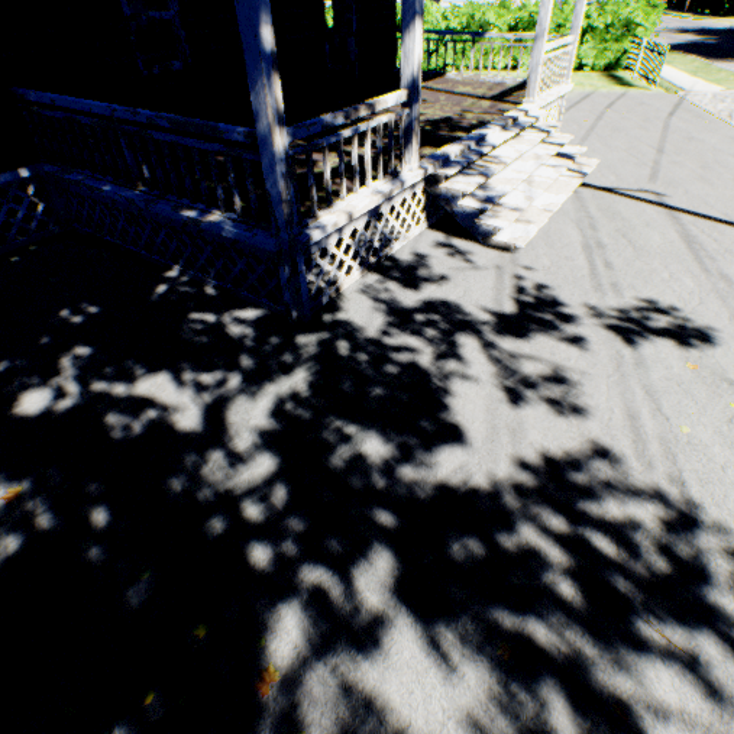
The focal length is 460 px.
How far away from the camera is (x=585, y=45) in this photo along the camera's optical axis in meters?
17.4

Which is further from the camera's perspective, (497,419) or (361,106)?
(361,106)

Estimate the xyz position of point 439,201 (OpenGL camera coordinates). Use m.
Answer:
(1.10, 2.51, -6.81)

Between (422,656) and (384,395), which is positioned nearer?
(422,656)

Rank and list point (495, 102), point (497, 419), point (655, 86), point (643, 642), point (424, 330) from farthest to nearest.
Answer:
point (655, 86), point (495, 102), point (424, 330), point (497, 419), point (643, 642)

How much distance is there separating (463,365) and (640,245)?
400 cm

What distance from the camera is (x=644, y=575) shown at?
10.3ft

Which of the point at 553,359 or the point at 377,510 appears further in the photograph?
the point at 553,359

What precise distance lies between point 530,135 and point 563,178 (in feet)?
3.50

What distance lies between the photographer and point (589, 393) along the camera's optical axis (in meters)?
4.42

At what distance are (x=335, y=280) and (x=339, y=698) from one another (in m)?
4.58

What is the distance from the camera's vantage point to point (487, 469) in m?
3.81

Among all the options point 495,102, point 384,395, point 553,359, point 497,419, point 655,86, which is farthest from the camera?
point 655,86

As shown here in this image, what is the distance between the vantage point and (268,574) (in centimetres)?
326

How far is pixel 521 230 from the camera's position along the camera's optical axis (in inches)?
264

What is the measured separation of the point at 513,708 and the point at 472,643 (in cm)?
36

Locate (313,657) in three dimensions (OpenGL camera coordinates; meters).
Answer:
(-0.31, -1.71, -2.88)

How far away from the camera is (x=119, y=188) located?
5965 mm

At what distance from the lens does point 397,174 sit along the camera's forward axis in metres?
5.99

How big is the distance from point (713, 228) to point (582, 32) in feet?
51.1

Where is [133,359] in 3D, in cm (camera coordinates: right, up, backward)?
(-248, 10, -503)

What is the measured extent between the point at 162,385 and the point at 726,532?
16.1ft

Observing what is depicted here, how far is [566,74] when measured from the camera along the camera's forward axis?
34.8ft
